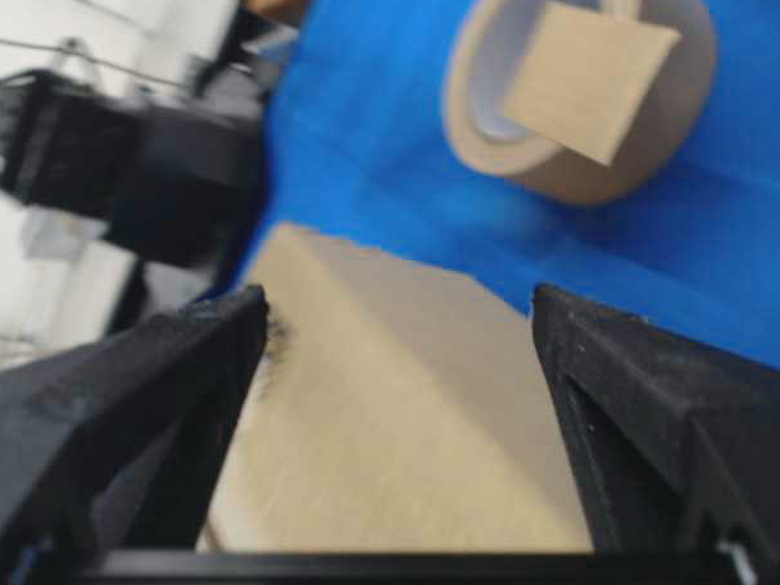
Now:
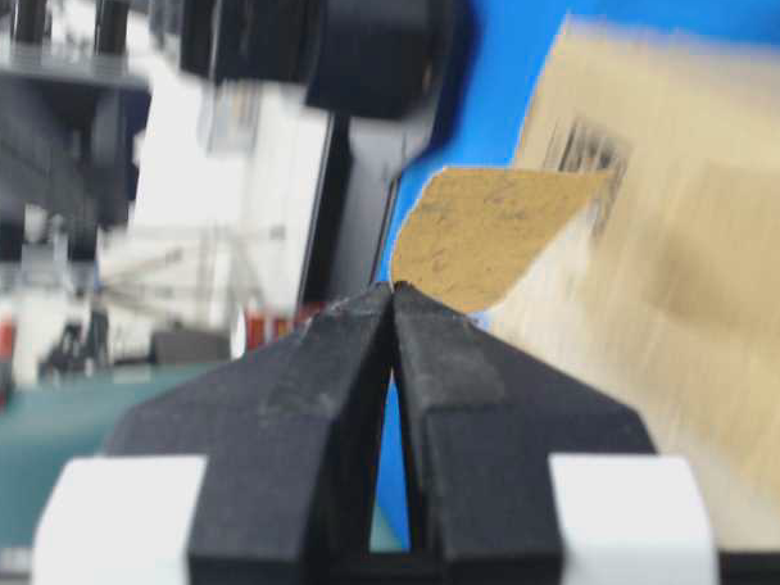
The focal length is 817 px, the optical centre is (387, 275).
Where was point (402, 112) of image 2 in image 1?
[190, 262]
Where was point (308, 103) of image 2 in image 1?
[109, 239]
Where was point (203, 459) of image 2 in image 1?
out of view
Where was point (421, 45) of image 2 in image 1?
[217, 208]
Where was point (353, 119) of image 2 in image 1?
[147, 259]
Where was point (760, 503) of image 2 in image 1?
out of view
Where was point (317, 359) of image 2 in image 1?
on the gripper
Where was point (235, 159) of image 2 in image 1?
[58, 268]
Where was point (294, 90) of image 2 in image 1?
[96, 223]
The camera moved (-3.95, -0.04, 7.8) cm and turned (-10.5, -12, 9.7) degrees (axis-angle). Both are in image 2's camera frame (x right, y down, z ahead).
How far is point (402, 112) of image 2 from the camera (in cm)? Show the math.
Same point in image 1: (190, 262)
Lens distortion: small
Corrected for the turn = (190, 262) rotated by (10.5, 12, -9.7) degrees = (351, 132)
Parallax in x = 351 - 402 = -51 px
Pixels from centre = 351 - 387 = -36 px
Depth = (focal length × move right - pixels from centre × move ahead) / parallax = (817 × (-3.95) - (-36) × 7.8) / (-51) = (-3227.15 - (-280.8)) / (-51) = -2946.35 / (-51) = 57.8 cm
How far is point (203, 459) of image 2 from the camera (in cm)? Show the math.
Same point in image 1: out of view, so can't triangulate
Depth by eye ≈ 6.9 cm
